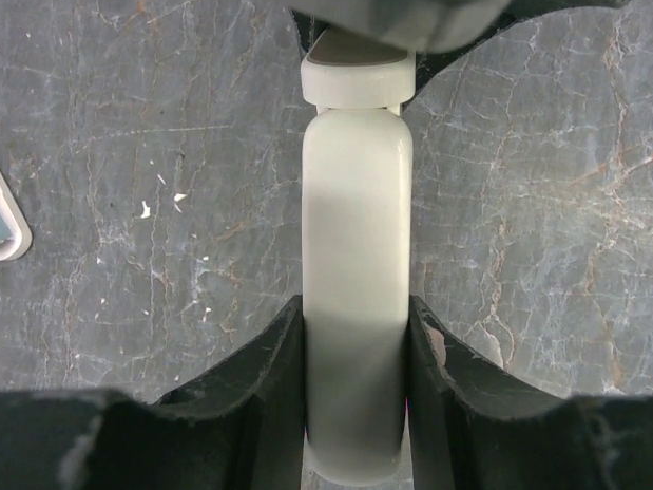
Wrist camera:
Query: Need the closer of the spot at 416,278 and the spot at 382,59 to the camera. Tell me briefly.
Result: I'd say the spot at 382,59.
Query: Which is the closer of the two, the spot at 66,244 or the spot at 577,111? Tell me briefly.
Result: Should be the spot at 577,111.
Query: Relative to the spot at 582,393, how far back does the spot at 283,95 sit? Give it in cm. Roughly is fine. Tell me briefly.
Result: The spot at 283,95 is farther by 5cm.
